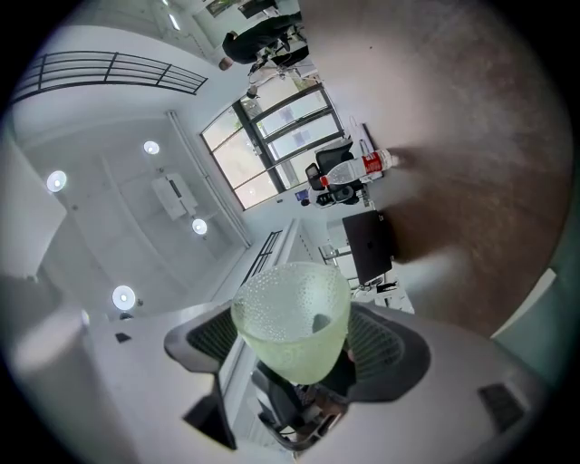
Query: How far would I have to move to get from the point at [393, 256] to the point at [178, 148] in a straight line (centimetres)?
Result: Best guess: 599.7 centimetres.
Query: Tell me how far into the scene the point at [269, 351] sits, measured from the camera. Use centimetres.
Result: Depth: 6.2 centimetres.
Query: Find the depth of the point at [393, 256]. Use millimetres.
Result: Estimated at 584 millimetres.
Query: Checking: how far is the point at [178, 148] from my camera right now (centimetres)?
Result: Its depth is about 337.0 centimetres.
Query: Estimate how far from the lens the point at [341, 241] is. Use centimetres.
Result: 408.8 centimetres.
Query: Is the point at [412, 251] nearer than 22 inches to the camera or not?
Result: yep
